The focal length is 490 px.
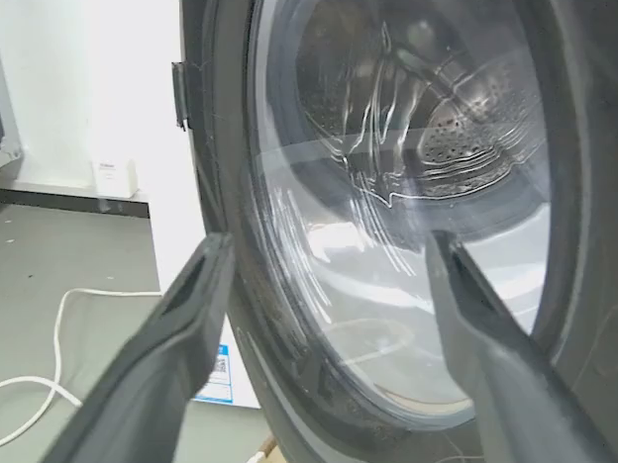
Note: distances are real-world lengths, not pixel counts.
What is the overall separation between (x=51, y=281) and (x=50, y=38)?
1.709 feet

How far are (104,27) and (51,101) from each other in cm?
23.6

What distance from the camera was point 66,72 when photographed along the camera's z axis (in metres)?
1.083

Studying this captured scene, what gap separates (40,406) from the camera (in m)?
0.728

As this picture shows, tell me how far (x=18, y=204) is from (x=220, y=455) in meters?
0.977

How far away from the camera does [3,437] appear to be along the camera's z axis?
26.80 inches

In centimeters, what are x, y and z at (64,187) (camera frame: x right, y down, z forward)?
(-61.1, -11.0, 123.7)

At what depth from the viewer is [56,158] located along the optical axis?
1.199m

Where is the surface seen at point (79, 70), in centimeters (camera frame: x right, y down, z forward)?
(-50.5, -35.5, 107.6)

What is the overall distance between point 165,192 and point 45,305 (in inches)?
21.85

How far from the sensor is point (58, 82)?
43.26 inches

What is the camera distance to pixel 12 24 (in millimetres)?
1044

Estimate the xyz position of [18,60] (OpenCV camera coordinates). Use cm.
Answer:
(-64.5, -37.9, 108.4)

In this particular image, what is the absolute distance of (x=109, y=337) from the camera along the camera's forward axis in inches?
33.41

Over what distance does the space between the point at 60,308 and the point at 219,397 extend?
0.427m

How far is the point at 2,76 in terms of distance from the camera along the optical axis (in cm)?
110.3

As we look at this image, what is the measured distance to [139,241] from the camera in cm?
113.3
